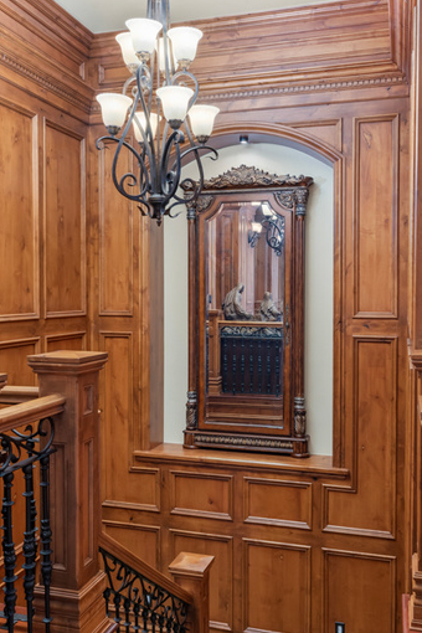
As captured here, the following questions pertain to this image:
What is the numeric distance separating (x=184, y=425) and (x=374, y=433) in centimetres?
149

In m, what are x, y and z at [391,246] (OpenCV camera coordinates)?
(1.15, -0.44, 4.34)

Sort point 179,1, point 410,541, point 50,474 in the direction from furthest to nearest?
point 179,1 → point 410,541 → point 50,474

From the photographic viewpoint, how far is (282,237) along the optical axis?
4.76m

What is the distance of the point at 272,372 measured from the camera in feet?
15.7

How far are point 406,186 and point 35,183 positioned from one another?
7.63 feet

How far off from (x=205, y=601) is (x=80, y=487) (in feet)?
4.95

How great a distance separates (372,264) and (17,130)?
2.34m

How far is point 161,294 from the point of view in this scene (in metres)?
5.17

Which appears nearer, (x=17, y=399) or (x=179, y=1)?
(x=17, y=399)

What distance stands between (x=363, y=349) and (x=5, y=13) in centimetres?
293

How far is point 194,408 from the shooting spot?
195 inches

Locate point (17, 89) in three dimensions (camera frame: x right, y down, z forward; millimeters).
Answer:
(-1150, -1342, 4166)

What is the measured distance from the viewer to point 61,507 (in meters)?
2.25

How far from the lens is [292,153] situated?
4887mm

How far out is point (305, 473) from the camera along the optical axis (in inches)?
176

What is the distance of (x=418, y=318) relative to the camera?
107 inches

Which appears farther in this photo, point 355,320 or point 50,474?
point 355,320

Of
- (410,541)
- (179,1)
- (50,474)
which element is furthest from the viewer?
(179,1)

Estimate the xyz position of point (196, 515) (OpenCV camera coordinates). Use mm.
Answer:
(-101, 1412, 4700)

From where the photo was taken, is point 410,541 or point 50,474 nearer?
point 50,474

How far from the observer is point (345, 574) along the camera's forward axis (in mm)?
4365

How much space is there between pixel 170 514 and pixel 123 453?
0.56 meters
